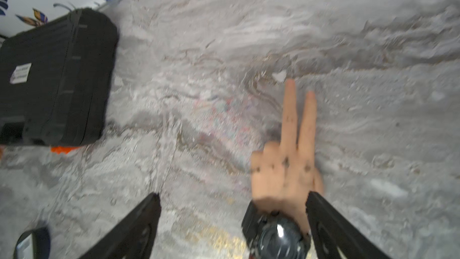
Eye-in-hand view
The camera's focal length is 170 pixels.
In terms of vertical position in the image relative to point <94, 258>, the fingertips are further up.
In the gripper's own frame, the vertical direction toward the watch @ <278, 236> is down.
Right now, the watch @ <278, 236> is 99 millimetres from the gripper tips.
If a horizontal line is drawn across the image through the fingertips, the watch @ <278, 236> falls below it.
